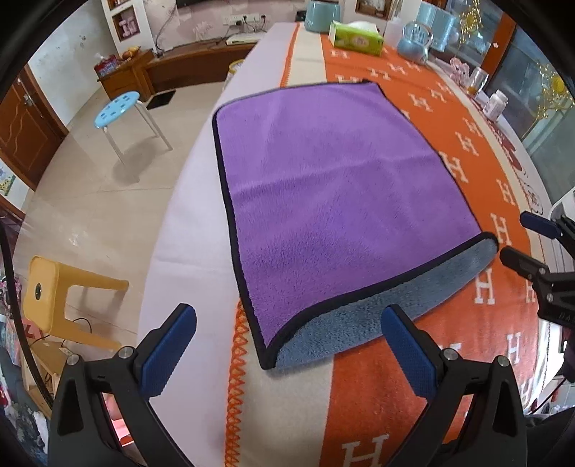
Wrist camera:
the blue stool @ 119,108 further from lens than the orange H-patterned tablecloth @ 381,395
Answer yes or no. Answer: Yes.
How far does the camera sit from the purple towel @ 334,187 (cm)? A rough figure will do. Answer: Maybe 21 cm.
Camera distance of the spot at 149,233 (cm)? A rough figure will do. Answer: The camera is 103 cm from the spot at 149,233.
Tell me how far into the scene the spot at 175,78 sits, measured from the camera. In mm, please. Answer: Approximately 1443 mm.
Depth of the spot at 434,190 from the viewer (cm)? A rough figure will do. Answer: Approximately 22 cm.
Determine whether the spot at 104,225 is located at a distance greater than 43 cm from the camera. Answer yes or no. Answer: Yes.
